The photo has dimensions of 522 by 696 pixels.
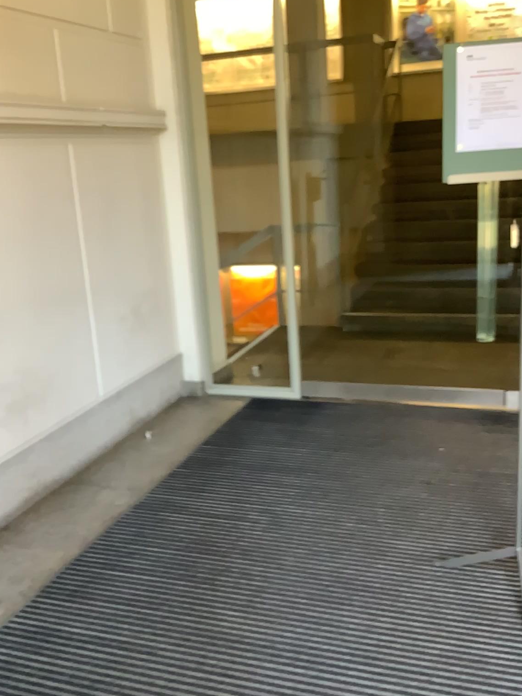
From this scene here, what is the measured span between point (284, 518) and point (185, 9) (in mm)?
3109

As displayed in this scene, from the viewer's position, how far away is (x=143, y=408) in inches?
177

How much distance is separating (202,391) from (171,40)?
2211 millimetres

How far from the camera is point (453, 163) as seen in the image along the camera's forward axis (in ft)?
7.45

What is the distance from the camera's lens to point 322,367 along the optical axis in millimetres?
4933

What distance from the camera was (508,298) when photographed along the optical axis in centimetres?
428

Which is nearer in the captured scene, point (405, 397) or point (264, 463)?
point (264, 463)

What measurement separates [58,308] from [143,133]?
1.36 meters

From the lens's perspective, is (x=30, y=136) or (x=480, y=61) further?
(x=30, y=136)

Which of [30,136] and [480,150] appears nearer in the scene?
[480,150]

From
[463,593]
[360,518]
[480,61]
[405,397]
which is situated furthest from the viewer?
[405,397]

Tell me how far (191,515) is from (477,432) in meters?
1.68

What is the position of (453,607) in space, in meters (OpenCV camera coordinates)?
(0.65, 0.88, 2.52)

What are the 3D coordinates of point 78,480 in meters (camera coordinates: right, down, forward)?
(-0.91, 0.66, 3.68)

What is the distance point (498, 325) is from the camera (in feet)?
14.1

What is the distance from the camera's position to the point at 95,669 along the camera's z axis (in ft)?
7.56

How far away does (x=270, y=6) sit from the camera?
167 inches

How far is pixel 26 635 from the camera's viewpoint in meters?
2.49

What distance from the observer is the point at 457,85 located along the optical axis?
7.17 ft

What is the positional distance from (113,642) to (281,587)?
624 mm

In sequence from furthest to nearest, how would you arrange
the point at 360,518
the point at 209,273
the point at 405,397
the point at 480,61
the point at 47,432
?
the point at 209,273
the point at 405,397
the point at 47,432
the point at 360,518
the point at 480,61

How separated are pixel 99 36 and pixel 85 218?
975 millimetres

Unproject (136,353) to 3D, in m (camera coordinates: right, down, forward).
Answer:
(-0.75, 0.03, 4.45)
